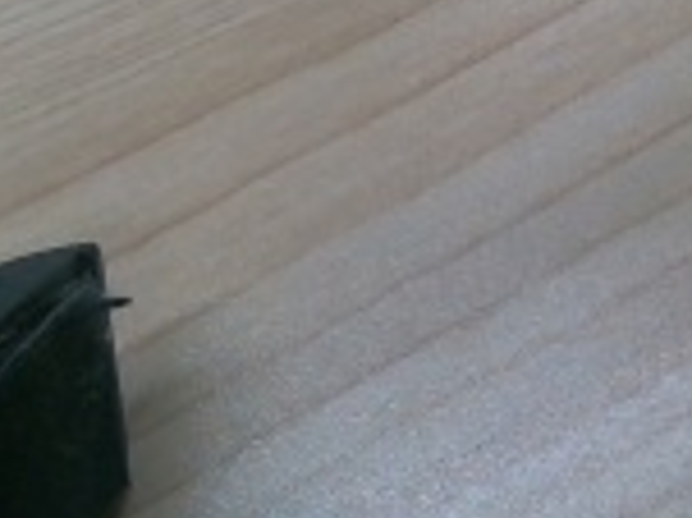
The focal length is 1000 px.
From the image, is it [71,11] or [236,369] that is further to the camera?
[71,11]

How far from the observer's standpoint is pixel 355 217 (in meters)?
0.11

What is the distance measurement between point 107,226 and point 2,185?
0.54 inches

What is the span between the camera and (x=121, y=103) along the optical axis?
0.389 ft

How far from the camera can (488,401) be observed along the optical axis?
0.319 ft

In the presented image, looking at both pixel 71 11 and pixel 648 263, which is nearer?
pixel 648 263

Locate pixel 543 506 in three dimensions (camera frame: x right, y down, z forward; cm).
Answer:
(1.9, 2.3, 9.2)

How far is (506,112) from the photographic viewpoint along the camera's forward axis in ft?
0.36

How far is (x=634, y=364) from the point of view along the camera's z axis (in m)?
0.10

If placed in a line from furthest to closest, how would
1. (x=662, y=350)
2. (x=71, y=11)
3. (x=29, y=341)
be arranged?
(x=71, y=11) > (x=662, y=350) > (x=29, y=341)

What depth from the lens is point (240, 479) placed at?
0.10m

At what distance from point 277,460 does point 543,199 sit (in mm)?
38

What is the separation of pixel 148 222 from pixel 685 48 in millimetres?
64

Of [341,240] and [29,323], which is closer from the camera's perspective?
[29,323]

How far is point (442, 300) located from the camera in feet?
0.34

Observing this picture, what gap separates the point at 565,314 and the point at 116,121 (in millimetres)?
55

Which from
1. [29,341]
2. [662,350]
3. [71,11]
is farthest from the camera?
[71,11]

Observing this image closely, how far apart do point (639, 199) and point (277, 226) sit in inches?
1.54

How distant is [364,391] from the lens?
0.327ft

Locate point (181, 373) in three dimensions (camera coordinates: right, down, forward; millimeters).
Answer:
(-16, 11, 103)

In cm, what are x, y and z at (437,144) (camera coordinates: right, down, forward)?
(1.1, -1.3, 11.0)

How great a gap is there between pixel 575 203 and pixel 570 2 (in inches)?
1.08

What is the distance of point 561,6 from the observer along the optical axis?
11.6 centimetres
